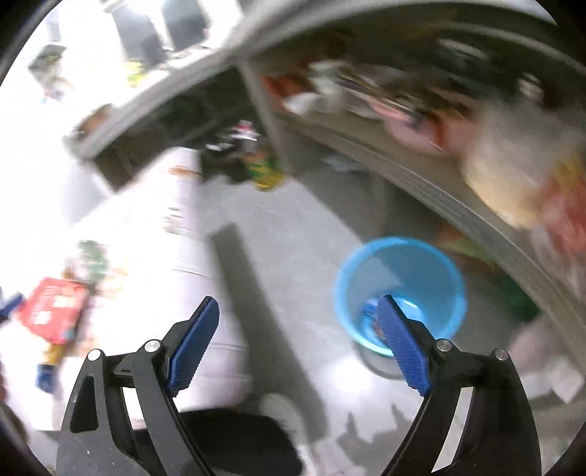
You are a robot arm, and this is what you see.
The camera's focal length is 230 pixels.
1. Is the blue bucket seen at (399, 264) or point (294, 278) the nearer one? Answer in a sentence.
That's the blue bucket seen at (399, 264).
2. I'd like the distance from the camera to point (175, 203). Answer in a sentence.
The depth is 13.7 inches.
3. How far is point (178, 316) away from the blue bucket seen at (399, 264)? Tell me briefly.
Around 18.3 inches, point to point.
4. Can you tell if point (178, 316) is more than 10 inches away from the camera?
nope
